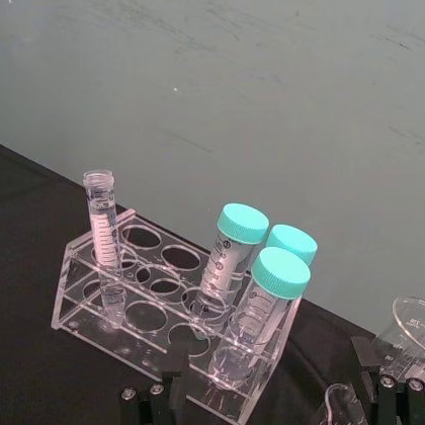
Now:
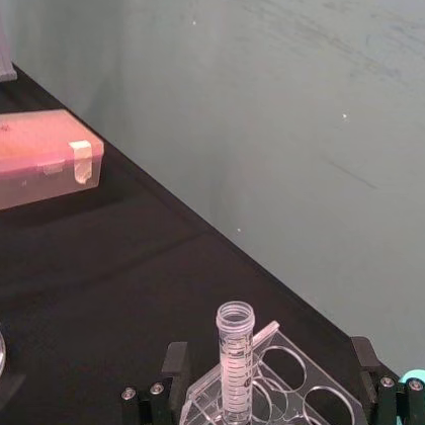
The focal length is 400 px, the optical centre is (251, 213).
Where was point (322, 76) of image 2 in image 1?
[150, 53]
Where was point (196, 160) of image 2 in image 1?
[30, 146]
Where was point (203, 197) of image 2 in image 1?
hidden
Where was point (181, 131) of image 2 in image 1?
[9, 116]
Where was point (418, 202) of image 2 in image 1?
[245, 158]
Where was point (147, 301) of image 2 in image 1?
[6, 232]
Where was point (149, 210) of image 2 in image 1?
out of view
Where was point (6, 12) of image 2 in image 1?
out of view
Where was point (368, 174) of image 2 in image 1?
[202, 139]
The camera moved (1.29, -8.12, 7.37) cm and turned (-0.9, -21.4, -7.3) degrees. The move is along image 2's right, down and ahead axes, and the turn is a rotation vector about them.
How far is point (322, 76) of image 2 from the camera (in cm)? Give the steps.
Match in image 1: (150, 53)
Lens distortion: small
With the camera's turn undone = (150, 53) rotated by (0.9, 21.4, 7.3) degrees = (323, 46)
Parallax in y = 46 - 76 = -30 px
Pixels from centre = 46 - 213 = -167 px
Depth = (focal length × move down - pixels from centre × move ahead) / parallax = (400 × (-8.12) - (-167) × 7.37) / (-30) = (-3248 - (-1230.79)) / (-30) = -2017.21 / (-30) = 67.2 cm
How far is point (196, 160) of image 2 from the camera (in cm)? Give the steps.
Match in image 1: (30, 146)
Lens distortion: small
With the camera's turn undone = (30, 146) rotated by (0.9, 21.4, 7.3) degrees = (207, 132)
Parallax in y = 132 - 160 = -28 px
Pixels from centre = 132 - 213 = -81 px
Depth = (focal length × move down - pixels from centre × move ahead) / parallax = (400 × (-8.12) - (-81) × 7.37) / (-28) = (-3248 - (-596.97)) / (-28) = -2651.03 / (-28) = 94.7 cm
